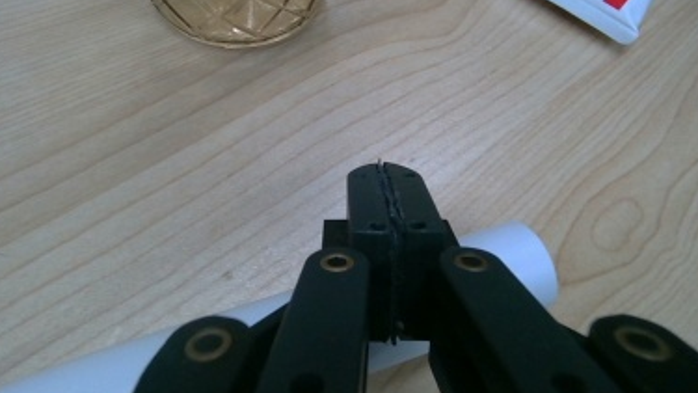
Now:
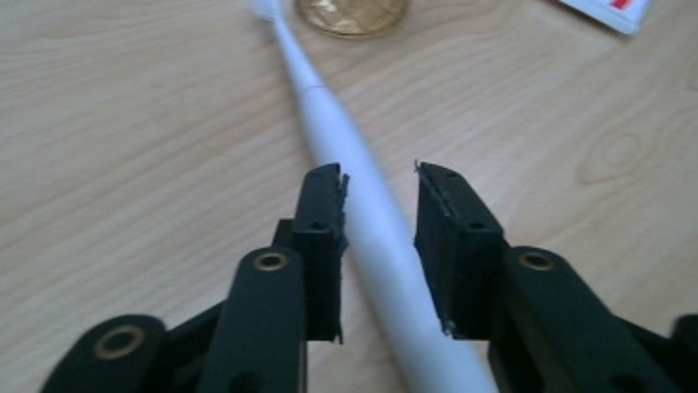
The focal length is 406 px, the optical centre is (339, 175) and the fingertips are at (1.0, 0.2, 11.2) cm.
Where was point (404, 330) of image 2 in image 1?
out of view
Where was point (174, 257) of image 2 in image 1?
out of view
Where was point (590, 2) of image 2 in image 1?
out of view
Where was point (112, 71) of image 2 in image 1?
out of view
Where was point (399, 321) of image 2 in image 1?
out of view
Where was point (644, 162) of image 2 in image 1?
[647, 245]
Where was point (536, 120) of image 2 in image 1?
[498, 177]
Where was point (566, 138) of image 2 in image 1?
[541, 208]
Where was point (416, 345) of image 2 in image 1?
out of view
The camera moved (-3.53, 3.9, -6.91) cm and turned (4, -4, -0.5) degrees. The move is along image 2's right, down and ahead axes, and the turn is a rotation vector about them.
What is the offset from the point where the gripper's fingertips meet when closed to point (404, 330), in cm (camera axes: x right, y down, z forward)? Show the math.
Same point in image 1: out of view, so can't triangulate
Estimated depth ≈ 12.5 cm
Right of the camera = (x - centre x) · depth / focal length = (404 - 339) · 12.5 / 406 = 2.0 cm
Down from the camera = (y - centre y) · depth / focal length = (330 - 175) · 12.5 / 406 = 4.8 cm
From the fingertips = (right, down, depth) - fingertips = (2.0, 4.8, 12.5) - (1.0, 0.2, 11.2) = (1.0, 4.6, 1.3) cm
If I closed now, would that point be between the fingertips? no
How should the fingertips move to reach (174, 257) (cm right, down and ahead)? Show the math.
Same point in image 1: out of view, so can't triangulate
Estimated depth ≈ 16.4 cm
Right of the camera = (x - centre x) · depth / focal length = (174 - 339) · 16.4 / 406 = -6.7 cm
Down from the camera = (y - centre y) · depth / focal length = (257 - 175) · 16.4 / 406 = 3.3 cm
From the fingertips = (right, down, depth) - fingertips = (-6.7, 3.3, 16.4) - (1.0, 0.2, 11.2) = (-7.7, 3.1, 5.2) cm
If I closed now, would that point be between the fingertips? no
